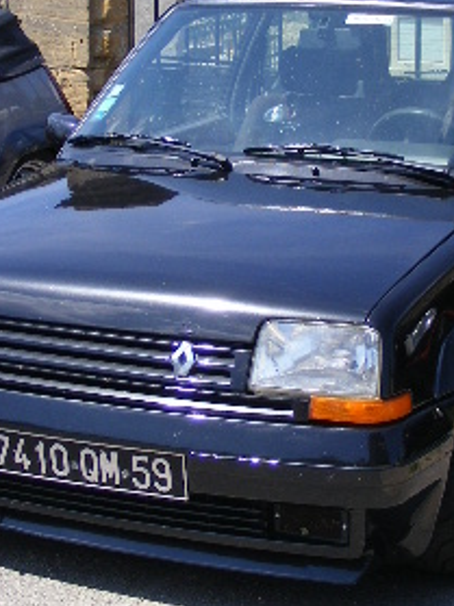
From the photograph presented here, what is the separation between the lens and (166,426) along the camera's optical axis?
3823 millimetres

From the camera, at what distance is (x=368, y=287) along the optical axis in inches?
153

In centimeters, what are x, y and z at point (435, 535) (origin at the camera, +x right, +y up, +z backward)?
(54, -59, -408)

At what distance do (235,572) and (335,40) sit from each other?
1.84 m

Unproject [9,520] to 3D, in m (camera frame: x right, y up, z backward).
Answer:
(-0.57, -0.57, -4.22)

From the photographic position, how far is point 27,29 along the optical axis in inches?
384

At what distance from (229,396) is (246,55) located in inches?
69.1

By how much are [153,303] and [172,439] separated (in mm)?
345

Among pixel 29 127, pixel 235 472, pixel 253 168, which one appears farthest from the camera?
pixel 29 127

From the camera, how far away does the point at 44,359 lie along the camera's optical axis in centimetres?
400

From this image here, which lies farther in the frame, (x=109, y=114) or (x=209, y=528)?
(x=109, y=114)

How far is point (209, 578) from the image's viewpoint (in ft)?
14.2

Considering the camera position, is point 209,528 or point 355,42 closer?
point 209,528

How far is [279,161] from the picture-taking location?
475cm

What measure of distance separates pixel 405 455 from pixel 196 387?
526 millimetres

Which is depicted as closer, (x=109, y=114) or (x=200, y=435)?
(x=200, y=435)

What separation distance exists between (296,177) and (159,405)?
108 centimetres

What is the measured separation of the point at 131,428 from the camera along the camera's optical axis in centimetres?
385

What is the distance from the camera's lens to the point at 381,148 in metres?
4.73

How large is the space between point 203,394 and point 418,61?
164cm

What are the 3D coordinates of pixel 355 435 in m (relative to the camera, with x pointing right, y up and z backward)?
(0.30, -0.31, -3.72)

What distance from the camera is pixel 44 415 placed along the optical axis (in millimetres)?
3951

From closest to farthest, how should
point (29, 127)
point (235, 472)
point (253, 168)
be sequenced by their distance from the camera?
point (235, 472)
point (253, 168)
point (29, 127)
